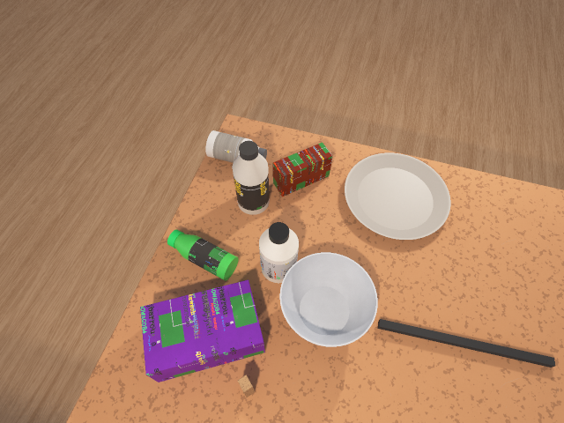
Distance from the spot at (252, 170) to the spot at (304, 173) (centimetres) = 13
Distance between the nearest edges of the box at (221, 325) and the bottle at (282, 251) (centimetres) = 4
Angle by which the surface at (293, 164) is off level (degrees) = 0
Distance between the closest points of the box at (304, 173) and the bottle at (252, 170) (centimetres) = 2
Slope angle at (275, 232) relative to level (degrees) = 1
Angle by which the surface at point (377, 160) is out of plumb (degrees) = 62
